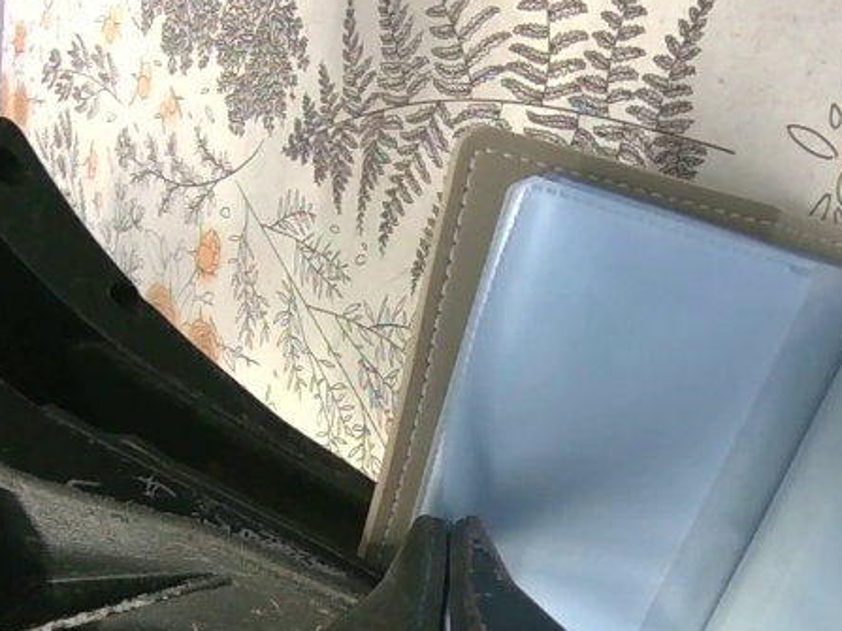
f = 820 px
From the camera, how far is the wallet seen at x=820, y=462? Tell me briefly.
That's 13.7 cm.
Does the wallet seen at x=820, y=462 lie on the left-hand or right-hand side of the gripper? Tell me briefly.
It's right for the wallet seen at x=820, y=462.
